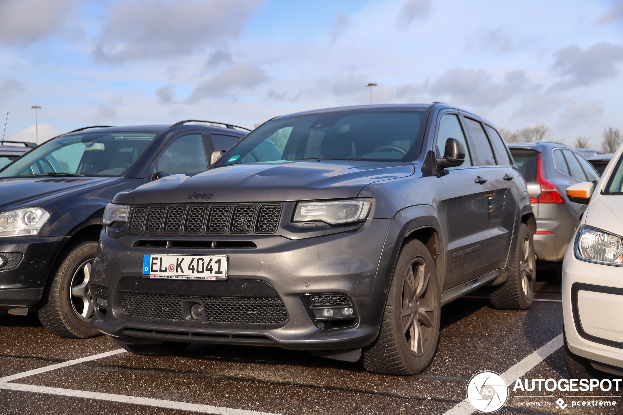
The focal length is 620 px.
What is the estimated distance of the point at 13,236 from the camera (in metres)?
4.46

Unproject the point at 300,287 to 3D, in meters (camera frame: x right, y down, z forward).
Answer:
(-0.06, 0.41, 3.15)

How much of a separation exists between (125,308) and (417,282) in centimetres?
174

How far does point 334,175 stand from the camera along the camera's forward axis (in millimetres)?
3578

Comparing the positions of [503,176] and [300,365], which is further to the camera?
[503,176]

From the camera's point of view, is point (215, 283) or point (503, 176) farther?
point (503, 176)

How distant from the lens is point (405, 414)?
3086 millimetres

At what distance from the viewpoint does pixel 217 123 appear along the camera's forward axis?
22.9 ft

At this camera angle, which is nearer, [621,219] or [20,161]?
[621,219]

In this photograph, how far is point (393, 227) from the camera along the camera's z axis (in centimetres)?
341

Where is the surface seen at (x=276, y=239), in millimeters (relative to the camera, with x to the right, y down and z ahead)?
(-184, 165, 3219)

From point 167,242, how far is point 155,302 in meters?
0.34

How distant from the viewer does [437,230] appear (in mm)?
4020

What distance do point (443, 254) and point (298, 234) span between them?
4.33ft

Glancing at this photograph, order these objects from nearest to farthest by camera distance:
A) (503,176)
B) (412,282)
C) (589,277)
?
(589,277) < (412,282) < (503,176)

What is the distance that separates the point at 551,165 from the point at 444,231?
3.68 meters

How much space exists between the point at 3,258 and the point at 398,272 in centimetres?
282

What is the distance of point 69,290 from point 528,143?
18.5 ft

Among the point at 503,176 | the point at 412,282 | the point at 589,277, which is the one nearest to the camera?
the point at 589,277

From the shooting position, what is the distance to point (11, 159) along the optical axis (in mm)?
8438

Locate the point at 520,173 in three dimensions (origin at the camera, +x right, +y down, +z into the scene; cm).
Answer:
(208, -34, 617)

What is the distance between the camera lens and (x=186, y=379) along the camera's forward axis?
372cm

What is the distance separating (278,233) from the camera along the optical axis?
10.6ft
